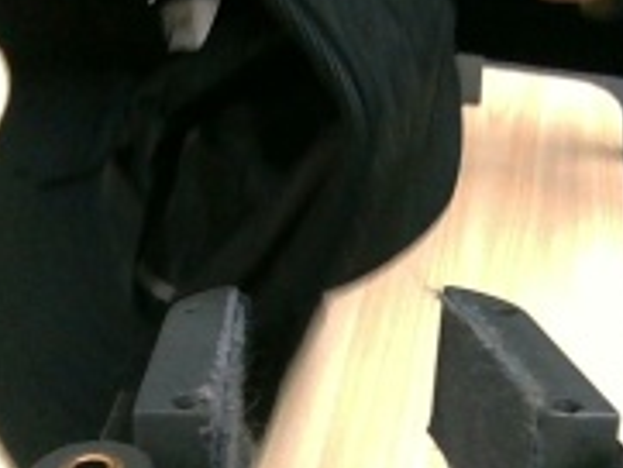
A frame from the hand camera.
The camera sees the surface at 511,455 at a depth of 0.08 m.
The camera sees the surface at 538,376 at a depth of 0.08 m.
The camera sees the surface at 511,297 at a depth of 0.31 m.
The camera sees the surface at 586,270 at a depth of 0.32 m.
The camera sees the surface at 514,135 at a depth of 0.39 m.
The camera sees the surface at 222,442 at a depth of 0.08 m.
